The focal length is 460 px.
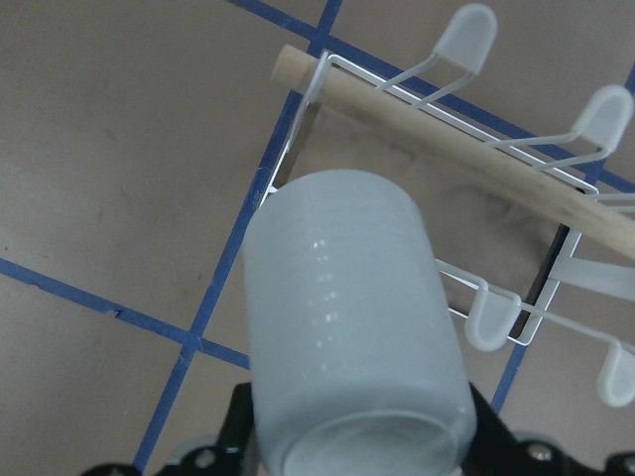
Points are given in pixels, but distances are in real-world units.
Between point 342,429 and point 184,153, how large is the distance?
0.263m

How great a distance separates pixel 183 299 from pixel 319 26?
0.729 feet

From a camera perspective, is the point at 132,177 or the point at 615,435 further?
the point at 615,435

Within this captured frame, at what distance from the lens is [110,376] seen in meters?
0.333

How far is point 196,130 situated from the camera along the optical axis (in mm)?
329

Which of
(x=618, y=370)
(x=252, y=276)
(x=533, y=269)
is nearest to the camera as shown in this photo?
(x=252, y=276)

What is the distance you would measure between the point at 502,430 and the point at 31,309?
324mm

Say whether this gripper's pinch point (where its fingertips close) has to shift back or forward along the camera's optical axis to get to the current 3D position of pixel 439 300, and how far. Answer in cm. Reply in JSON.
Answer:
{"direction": "back", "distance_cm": 2.4}

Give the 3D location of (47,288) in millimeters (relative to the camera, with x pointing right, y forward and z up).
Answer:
(-192, 325, -35)

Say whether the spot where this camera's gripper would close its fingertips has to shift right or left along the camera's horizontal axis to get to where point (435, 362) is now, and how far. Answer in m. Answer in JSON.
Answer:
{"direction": "right", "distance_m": 0.017}

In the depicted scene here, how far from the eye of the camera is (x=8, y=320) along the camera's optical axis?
0.323 m

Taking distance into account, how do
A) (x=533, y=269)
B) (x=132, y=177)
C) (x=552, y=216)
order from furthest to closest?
(x=533, y=269), (x=132, y=177), (x=552, y=216)

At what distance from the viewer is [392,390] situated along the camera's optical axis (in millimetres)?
108

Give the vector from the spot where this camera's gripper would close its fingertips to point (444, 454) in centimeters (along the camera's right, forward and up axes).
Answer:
(2.1, -3.7, 0.0)

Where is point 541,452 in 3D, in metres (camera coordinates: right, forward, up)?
(0.051, 0.106, -0.049)

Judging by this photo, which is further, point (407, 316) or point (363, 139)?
point (363, 139)

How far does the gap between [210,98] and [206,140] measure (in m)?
0.030

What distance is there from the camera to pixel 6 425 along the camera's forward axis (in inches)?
12.88

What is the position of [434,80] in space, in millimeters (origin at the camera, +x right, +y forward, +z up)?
(86, 346, 118)

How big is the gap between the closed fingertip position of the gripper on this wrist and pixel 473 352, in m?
0.230

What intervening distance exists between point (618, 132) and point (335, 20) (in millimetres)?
214

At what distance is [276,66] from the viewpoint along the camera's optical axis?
16.3 cm

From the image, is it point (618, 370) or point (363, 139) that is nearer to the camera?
point (618, 370)

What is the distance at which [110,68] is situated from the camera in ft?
1.053

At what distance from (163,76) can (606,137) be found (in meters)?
0.275

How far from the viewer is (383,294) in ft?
0.410

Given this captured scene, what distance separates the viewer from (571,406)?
371 mm
